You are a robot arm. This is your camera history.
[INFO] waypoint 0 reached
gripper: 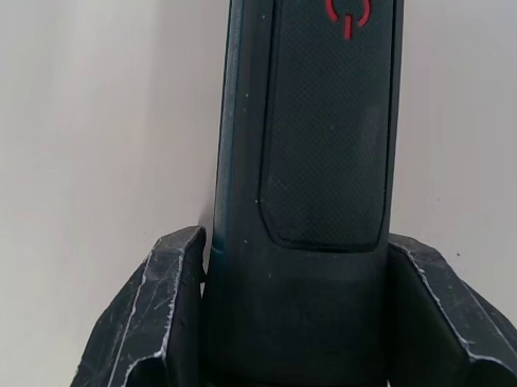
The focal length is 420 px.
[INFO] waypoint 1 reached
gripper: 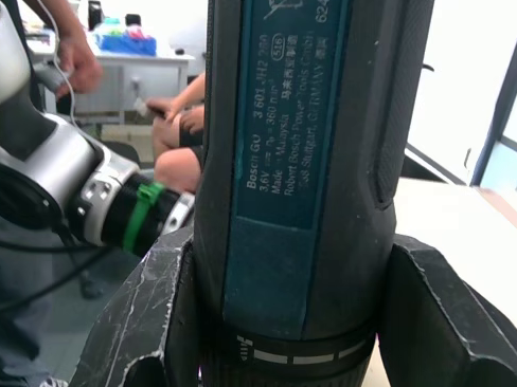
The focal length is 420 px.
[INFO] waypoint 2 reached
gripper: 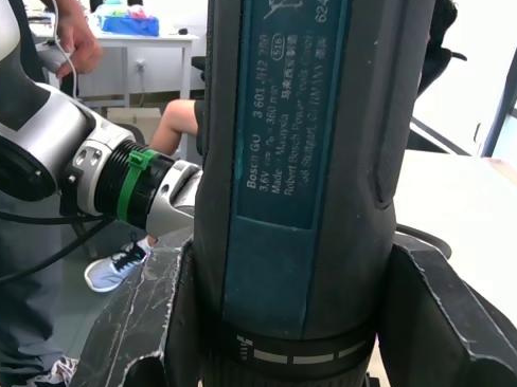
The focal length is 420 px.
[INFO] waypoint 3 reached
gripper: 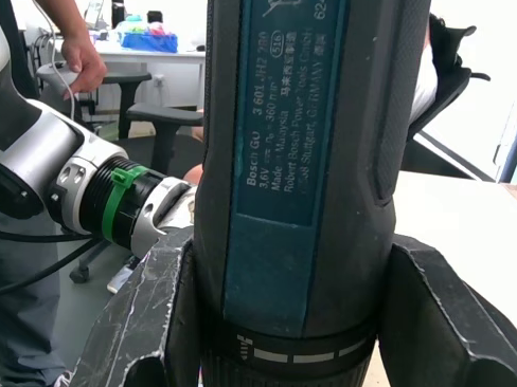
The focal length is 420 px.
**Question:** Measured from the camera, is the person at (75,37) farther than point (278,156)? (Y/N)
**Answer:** Y

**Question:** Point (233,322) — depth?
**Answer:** Approximately 2.9 inches

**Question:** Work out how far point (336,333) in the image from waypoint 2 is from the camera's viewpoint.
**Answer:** Approximately 2.9 inches

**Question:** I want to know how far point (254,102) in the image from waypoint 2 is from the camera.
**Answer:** Approximately 2.5 inches

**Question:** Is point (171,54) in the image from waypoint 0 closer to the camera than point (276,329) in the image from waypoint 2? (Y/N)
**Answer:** N

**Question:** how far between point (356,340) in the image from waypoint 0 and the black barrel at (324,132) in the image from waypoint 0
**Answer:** Approximately 1.5 inches

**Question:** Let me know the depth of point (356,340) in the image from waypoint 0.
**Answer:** Approximately 3.0 inches

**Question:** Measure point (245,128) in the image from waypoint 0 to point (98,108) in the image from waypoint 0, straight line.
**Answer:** Approximately 1.7 inches

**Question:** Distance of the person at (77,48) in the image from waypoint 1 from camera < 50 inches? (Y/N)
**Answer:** Y

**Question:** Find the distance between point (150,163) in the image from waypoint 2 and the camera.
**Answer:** Approximately 10.5 inches

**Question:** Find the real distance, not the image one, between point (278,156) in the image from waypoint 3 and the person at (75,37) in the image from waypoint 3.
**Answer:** Approximately 35.2 inches

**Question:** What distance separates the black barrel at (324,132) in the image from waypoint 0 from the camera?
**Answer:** Approximately 2.9 inches

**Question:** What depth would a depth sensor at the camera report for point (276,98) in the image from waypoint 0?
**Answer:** Approximately 2.9 inches

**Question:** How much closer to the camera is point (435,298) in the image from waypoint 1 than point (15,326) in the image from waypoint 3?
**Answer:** 30.4 inches

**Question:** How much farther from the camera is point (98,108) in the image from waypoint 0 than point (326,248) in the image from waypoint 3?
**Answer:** 1.3 inches

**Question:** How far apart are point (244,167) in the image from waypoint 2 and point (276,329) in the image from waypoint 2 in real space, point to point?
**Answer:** Approximately 1.1 inches

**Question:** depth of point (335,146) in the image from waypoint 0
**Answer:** Approximately 2.9 inches

